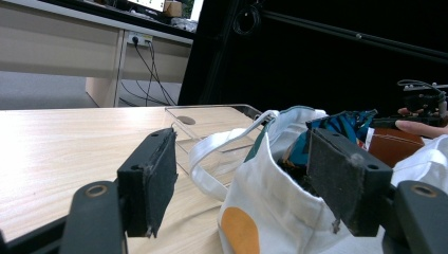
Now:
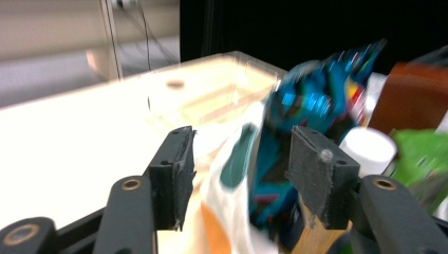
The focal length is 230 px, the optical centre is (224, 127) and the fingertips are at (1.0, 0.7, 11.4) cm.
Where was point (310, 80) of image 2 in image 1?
[329, 124]
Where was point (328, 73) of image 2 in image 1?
[341, 121]
